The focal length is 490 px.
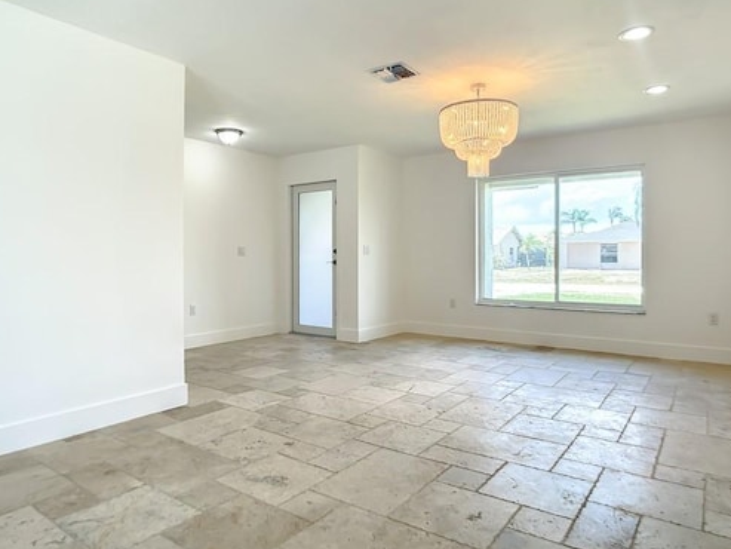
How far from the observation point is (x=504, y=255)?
639cm

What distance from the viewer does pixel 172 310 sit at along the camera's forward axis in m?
3.41

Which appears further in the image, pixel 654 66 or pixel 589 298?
pixel 589 298

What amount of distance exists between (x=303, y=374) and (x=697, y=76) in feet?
12.9

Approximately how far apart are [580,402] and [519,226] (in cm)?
294

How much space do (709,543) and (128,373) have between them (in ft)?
10.0

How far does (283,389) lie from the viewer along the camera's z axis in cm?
395

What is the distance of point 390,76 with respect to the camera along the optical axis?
11.9 feet

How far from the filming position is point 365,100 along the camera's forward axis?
4.21 meters

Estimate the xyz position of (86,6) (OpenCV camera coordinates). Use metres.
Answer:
(-1.52, -1.46, 2.50)

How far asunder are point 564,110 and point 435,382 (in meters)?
2.77

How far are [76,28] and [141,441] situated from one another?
8.06 feet

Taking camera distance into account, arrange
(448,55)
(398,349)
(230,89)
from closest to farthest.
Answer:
(448,55) → (230,89) → (398,349)

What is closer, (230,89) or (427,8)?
(427,8)

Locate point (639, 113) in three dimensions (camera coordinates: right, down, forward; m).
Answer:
(2.62, -1.55, 4.88)

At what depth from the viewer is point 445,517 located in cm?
211

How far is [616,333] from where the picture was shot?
565 cm

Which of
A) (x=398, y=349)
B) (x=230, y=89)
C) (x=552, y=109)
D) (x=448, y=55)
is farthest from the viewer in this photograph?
(x=398, y=349)

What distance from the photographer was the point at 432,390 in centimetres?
400

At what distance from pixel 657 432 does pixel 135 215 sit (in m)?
3.53

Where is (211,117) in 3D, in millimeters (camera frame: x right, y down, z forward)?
(-1511, -1532, 4647)

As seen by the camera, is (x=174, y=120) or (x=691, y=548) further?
(x=174, y=120)

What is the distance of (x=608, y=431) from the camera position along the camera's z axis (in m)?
3.21
